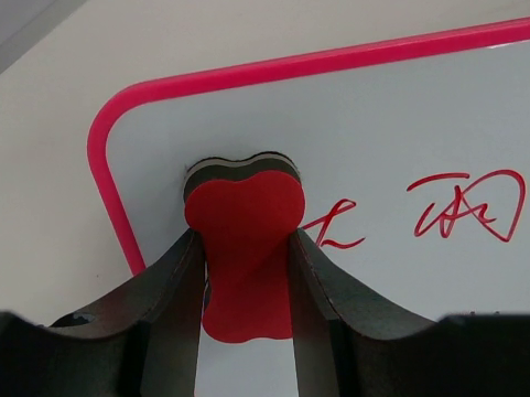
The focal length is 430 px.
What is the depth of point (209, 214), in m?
0.14
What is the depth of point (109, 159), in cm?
14.6
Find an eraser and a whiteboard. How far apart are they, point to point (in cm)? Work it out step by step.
Eraser: at (238, 205), depth ≈ 13.9 cm
Whiteboard: at (425, 115), depth ≈ 14.0 cm
Gap across the image ≈ 6.7 cm
Depth gap = 14.0 - 13.9 = 0.1 cm
Distance = sqrt(gap across the image^2 + depth gap^2) = sqrt(6.7^2 + 0.1^2) = 6.7 cm
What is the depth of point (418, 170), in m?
0.15
